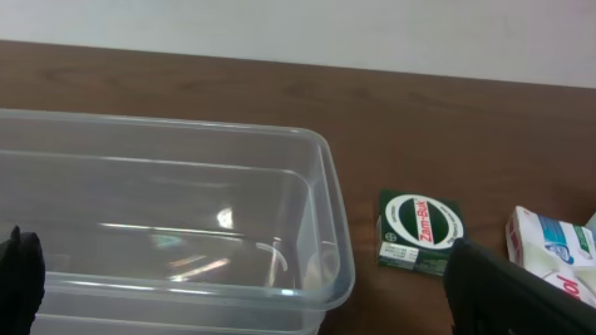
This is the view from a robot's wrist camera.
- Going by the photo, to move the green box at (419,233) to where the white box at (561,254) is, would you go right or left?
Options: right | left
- right
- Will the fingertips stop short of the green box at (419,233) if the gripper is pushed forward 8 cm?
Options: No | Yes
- Yes
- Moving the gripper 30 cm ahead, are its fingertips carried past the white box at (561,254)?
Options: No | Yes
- Yes
